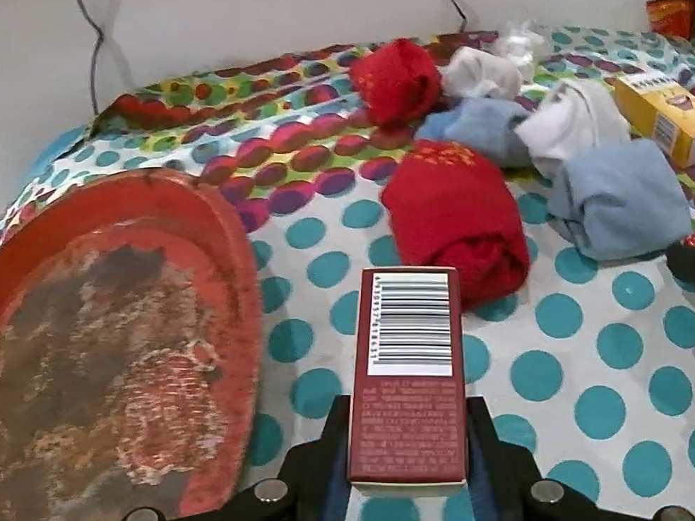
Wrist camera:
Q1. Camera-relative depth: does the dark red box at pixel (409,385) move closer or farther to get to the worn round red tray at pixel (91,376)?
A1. farther

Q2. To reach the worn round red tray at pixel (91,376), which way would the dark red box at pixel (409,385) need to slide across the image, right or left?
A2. left

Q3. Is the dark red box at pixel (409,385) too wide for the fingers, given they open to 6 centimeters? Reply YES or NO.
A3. NO

